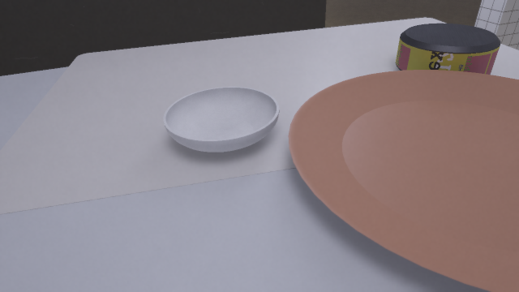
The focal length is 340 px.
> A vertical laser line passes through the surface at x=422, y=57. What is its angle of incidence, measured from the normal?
90 deg
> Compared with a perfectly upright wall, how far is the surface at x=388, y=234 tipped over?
69 deg
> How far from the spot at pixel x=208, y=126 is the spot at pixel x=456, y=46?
22 centimetres
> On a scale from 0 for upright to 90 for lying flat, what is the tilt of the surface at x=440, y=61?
0 deg
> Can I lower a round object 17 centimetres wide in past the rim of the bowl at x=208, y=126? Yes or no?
No
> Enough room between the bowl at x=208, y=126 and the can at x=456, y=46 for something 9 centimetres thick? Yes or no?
Yes
